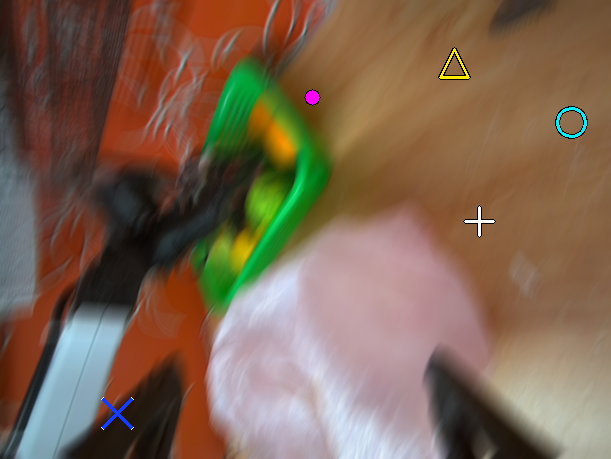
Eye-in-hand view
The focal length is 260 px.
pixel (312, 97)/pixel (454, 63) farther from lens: Pixel (312, 97)
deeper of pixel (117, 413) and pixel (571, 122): Pixel (571, 122)
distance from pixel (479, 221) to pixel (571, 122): 10.4 cm
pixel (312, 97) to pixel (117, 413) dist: 45.1 cm
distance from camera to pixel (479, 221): 27.1 cm
